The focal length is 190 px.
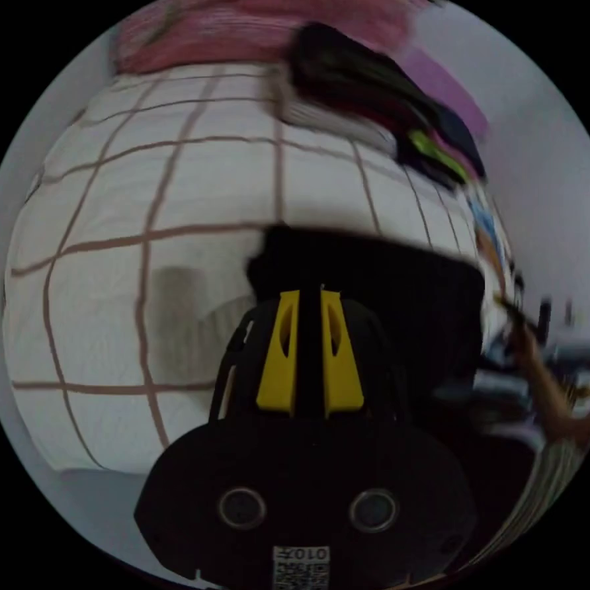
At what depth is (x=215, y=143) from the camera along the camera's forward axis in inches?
10.94

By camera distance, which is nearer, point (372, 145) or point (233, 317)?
point (233, 317)

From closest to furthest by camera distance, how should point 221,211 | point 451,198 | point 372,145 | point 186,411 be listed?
point 186,411 → point 221,211 → point 372,145 → point 451,198

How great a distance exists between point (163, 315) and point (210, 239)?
4.94 inches

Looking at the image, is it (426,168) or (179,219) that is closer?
(179,219)

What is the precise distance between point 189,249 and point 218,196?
0.102 meters

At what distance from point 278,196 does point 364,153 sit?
1.109 ft

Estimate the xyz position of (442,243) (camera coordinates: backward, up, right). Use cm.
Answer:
(-44.9, 16.0, 45.1)

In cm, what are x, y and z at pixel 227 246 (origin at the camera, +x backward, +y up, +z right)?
(-25.7, 7.1, -10.0)

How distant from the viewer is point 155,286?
0.214 m

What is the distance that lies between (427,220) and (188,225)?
604 millimetres

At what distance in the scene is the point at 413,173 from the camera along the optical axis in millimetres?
491

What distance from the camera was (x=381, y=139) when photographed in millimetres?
393

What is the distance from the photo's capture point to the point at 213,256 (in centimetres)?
24.9

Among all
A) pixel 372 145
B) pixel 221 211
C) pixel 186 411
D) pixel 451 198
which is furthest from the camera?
pixel 451 198

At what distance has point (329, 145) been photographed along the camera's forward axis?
37.5cm

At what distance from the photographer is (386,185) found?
16.06 inches

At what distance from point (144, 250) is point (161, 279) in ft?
0.184

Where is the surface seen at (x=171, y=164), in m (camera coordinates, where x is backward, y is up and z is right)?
(-0.244, 0.237, -0.227)

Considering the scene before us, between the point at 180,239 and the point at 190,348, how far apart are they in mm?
155

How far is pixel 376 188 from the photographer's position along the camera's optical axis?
1.274 feet

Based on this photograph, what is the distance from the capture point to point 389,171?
17.00 inches
